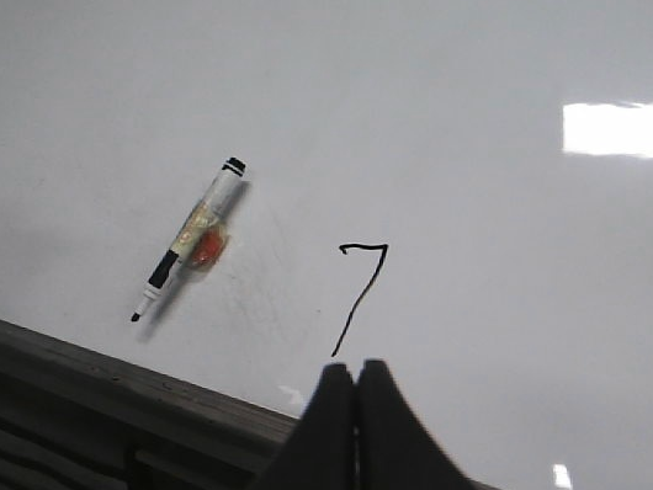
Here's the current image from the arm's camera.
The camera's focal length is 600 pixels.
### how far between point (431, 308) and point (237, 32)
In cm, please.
Straight line: 30.0 cm.

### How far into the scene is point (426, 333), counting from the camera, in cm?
The camera is 36.0 cm from point (426, 333).

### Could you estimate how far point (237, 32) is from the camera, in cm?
Roughly 51.5 cm.

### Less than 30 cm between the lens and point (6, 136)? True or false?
False.

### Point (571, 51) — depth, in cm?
37.4 cm, roughly.

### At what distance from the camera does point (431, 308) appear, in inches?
Somewhere near 14.3 in.

